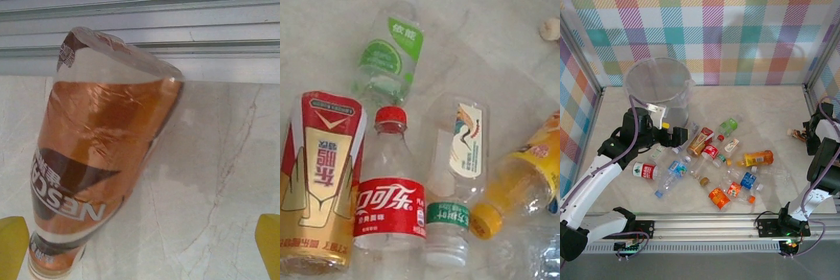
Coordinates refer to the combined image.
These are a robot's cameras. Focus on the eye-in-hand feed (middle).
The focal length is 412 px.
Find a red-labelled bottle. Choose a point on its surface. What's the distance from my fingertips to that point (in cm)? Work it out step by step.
Where the fingertips would meet: at (407, 263), depth ≈ 9.3 cm
Red-labelled bottle: at (387, 206), depth ≈ 32.4 cm
Ahead = object depth − fingertip depth = 32.4 − 9.3 = 23.1 cm
Right of the fingertips ≈ -1.4 cm
Down from the fingertips ≈ 4.3 cm
Distance = √(ahead² + right² + down²) = √(23.1² + (-1.4)² + 4.3²) = 23.5 cm
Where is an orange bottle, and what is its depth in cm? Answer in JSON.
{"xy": [535, 169], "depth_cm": 40.4}
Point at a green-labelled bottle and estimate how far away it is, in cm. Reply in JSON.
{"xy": [391, 54], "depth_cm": 40.9}
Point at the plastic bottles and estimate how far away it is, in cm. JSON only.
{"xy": [457, 154], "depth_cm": 37.7}
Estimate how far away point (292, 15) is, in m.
0.46
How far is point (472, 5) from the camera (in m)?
0.59
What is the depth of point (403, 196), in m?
0.33
